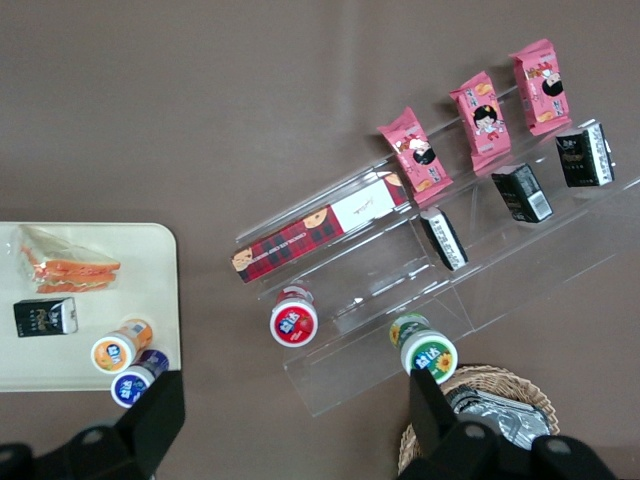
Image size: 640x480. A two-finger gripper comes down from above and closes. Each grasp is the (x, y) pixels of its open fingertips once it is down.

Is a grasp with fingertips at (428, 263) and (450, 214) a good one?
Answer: Yes

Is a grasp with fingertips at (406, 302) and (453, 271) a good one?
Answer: No

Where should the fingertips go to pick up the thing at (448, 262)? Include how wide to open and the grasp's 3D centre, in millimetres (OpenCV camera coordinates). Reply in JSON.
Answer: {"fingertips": [[409, 237], [472, 242]], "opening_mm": 84, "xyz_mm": [151, -1, 498]}

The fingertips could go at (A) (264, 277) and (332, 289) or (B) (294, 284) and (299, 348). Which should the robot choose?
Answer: B

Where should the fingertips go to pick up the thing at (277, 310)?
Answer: [[263, 314], [325, 319]]

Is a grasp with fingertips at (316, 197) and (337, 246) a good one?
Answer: Yes

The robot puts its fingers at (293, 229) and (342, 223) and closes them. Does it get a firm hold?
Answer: No

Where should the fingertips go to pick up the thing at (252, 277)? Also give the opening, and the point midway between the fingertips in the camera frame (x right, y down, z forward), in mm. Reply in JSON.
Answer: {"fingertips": [[307, 204], [329, 247]], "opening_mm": 66, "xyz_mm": [-8, -19, 520]}

